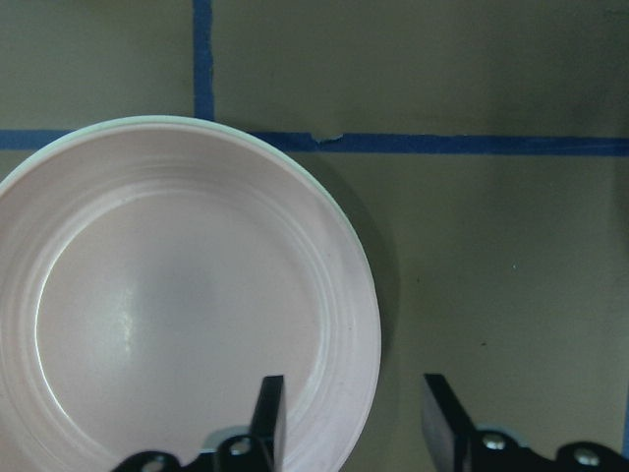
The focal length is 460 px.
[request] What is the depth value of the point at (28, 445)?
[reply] 22.5 centimeters
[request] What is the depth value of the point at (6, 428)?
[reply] 22.2 centimeters
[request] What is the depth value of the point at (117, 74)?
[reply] 22.7 centimeters
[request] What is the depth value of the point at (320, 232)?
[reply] 22.1 centimeters
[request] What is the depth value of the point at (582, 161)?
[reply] 24.6 centimeters
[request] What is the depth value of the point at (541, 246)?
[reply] 25.1 centimeters
